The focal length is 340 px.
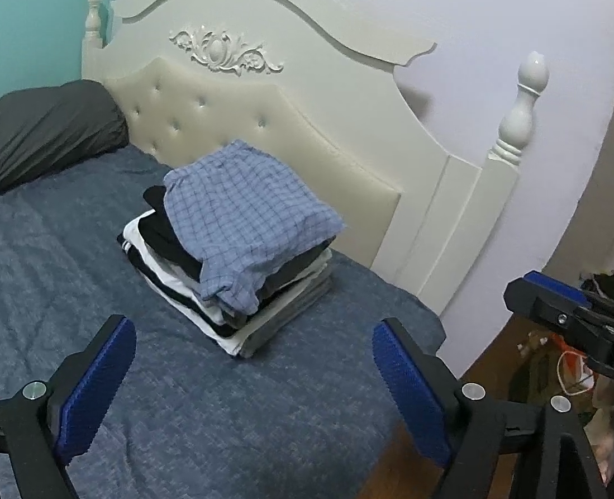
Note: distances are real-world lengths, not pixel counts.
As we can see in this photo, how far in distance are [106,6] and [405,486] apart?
1.970 m

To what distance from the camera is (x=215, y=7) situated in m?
0.645

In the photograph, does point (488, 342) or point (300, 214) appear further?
point (488, 342)

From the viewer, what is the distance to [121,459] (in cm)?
35.1

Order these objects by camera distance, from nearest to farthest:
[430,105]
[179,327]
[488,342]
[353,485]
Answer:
1. [353,485]
2. [179,327]
3. [430,105]
4. [488,342]

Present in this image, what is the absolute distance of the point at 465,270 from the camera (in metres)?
0.643

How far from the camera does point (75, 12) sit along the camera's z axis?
2.657ft

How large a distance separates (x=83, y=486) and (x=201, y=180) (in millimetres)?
476

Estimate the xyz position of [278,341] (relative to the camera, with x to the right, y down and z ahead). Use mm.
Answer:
(-46, 159, 580)

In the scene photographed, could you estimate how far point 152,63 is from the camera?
807 mm

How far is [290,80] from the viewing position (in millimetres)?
662

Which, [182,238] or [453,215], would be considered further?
[453,215]

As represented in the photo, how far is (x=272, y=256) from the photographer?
40.8 cm

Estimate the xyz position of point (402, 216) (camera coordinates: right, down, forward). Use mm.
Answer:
(197, -64, 682)

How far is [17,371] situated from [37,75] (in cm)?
107.9

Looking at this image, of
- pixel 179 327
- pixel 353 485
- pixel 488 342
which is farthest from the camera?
pixel 488 342

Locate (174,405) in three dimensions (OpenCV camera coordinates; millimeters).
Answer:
(-187, 238, 445)

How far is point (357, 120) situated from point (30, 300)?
73.6cm

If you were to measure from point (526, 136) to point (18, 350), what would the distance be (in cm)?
94.5

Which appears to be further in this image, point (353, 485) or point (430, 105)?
point (430, 105)

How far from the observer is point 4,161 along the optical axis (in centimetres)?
62.9

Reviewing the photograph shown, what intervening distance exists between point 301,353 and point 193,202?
309mm

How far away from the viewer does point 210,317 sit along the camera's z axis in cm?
45.7
